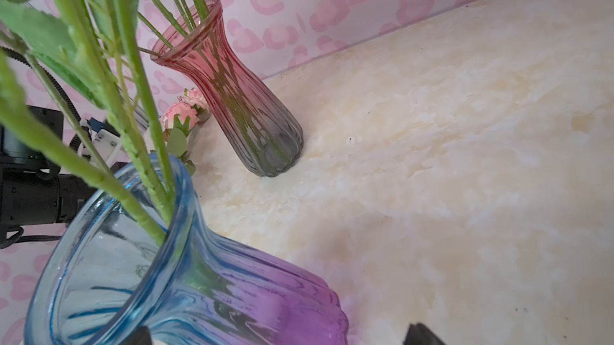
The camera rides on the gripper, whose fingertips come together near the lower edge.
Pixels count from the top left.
* **the vase @ (261, 130) left-right offset relative to the gripper:** left: 17 mm
